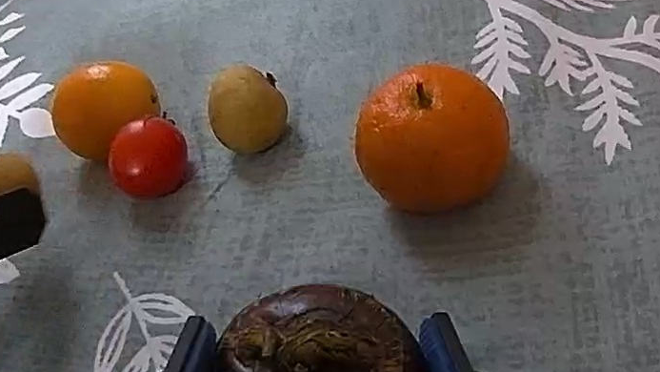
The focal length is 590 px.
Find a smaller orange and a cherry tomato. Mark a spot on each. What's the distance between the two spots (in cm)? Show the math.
Smaller orange: at (430, 134), depth ≈ 13.6 cm
Cherry tomato: at (150, 155), depth ≈ 18.5 cm
Offset in the image plane ≈ 8.1 cm
Depth offset = 18.5 - 13.6 = 4.9 cm
Straight-line distance = √(offset in the image plane² + depth offset²) = √(8.1² + 4.9²) = 9.5 cm
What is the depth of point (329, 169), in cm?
17.7
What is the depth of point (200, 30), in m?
0.260
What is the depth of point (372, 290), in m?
0.144
